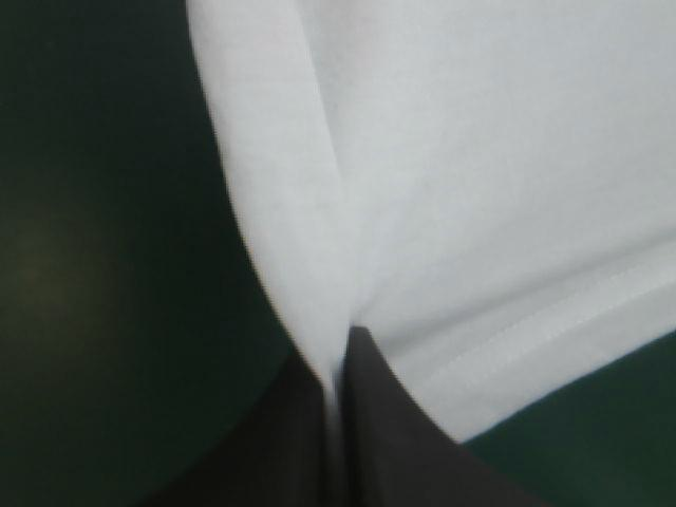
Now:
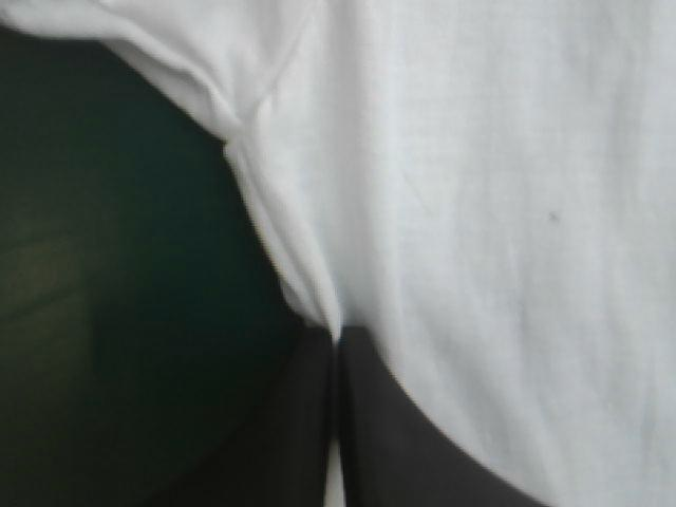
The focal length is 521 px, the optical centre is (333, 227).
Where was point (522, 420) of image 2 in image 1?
out of view
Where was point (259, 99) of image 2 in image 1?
out of view
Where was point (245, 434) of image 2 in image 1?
on the gripper
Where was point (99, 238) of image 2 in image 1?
out of view
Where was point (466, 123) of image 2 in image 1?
out of view
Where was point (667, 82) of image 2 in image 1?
out of view
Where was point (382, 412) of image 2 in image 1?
on the gripper
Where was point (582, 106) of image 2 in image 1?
out of view
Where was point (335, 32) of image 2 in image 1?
out of view
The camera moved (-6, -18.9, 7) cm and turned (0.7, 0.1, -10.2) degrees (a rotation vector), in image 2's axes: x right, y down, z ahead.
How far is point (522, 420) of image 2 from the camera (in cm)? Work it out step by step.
In image 1: out of view, so can't triangulate
Estimated depth ≈ 12.6 cm
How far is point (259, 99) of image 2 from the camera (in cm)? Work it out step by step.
In image 1: out of view, so can't triangulate
Estimated depth ≈ 11.0 cm
